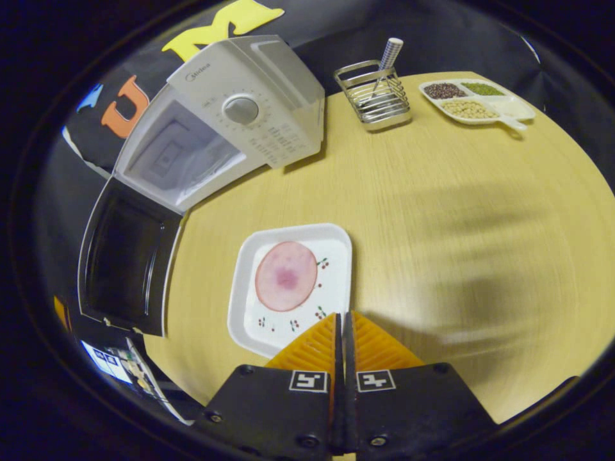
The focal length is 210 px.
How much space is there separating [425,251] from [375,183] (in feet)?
0.33

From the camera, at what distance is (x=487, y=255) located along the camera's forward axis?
112mm

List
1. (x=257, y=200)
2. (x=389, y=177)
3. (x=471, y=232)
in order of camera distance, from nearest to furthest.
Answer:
1. (x=471, y=232)
2. (x=389, y=177)
3. (x=257, y=200)

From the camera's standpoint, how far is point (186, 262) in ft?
1.20

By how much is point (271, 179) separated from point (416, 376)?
1.055ft

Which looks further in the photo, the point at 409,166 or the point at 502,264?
the point at 409,166

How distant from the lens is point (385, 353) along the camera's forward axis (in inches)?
3.28

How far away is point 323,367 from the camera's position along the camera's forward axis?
0.255 feet

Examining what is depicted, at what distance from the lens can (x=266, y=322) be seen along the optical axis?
0.640 ft

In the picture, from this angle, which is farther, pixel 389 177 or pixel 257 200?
pixel 257 200

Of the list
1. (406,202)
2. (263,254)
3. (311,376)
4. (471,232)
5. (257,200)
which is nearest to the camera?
(311,376)

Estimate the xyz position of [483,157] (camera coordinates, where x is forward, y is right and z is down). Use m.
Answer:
(0.140, 0.178, -0.090)

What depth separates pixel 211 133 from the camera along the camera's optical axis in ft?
1.65

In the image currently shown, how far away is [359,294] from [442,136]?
0.731ft

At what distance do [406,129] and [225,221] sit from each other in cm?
32.1

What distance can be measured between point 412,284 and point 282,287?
0.12 m

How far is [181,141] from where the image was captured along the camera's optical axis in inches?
19.45

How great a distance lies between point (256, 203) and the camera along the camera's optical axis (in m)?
0.31

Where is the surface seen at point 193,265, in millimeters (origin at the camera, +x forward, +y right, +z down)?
(341, -218, 72)

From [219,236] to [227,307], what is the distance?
0.14 meters

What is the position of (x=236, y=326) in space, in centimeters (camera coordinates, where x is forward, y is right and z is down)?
(20.0, -8.5, 12.2)

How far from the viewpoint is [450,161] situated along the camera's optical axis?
0.16 metres

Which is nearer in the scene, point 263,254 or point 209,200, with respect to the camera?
point 263,254
